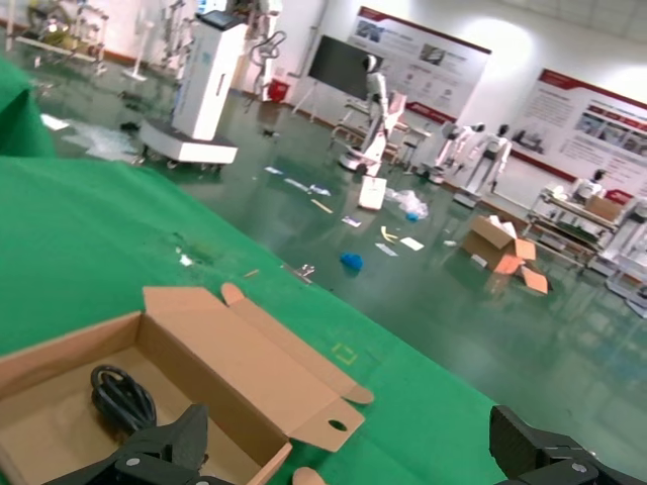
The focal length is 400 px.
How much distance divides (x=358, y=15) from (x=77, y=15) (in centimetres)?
424.9

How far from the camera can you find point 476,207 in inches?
249.80

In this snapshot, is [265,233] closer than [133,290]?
No

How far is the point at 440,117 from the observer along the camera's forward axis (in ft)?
21.208

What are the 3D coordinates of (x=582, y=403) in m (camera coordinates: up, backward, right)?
(-1.039, -2.564, 1.684)

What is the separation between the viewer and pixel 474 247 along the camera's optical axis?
421.8 cm

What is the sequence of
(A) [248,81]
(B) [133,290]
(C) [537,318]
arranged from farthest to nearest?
(A) [248,81], (C) [537,318], (B) [133,290]

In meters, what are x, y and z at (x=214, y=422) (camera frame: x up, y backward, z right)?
(-0.202, -0.447, -0.126)

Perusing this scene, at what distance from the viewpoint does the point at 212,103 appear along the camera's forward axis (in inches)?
118.76

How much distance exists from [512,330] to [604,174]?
3897 millimetres

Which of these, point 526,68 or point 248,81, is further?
point 248,81

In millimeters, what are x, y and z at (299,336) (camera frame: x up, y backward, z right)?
(-151, -650, -42)

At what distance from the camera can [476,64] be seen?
19.887 ft

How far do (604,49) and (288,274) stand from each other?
656.5 centimetres

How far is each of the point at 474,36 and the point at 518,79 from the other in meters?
0.944

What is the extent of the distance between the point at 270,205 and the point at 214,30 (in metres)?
1.344

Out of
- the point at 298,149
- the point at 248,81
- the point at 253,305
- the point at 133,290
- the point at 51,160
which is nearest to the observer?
the point at 133,290

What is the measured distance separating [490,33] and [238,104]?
4166mm

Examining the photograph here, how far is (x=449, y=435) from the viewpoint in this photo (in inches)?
22.87

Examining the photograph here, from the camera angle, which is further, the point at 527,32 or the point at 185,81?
the point at 527,32

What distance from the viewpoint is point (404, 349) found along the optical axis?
744 mm

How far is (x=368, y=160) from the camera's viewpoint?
567.7 cm

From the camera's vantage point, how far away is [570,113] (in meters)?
5.646
